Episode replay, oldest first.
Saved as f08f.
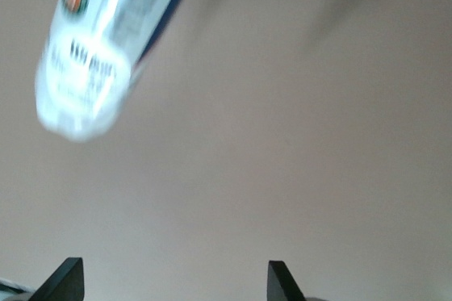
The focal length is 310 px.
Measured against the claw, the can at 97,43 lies left.
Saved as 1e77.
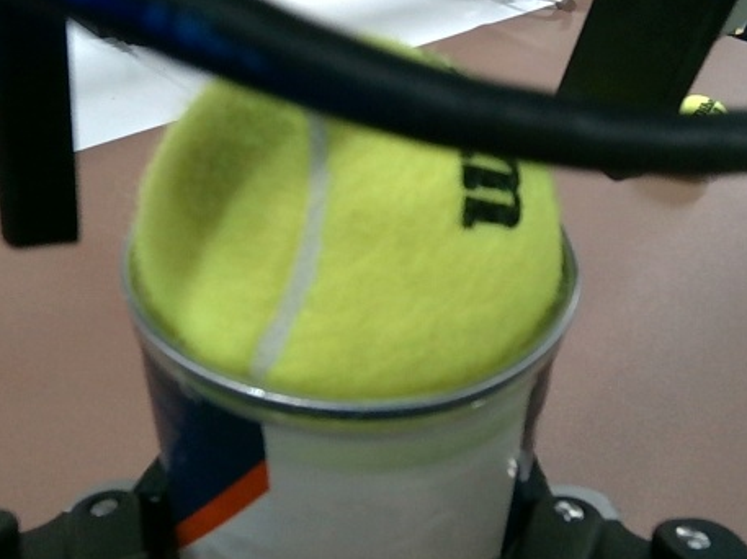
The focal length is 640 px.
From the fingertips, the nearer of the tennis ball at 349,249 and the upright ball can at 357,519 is the upright ball can.
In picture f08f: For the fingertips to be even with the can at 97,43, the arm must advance 54 millimetres.
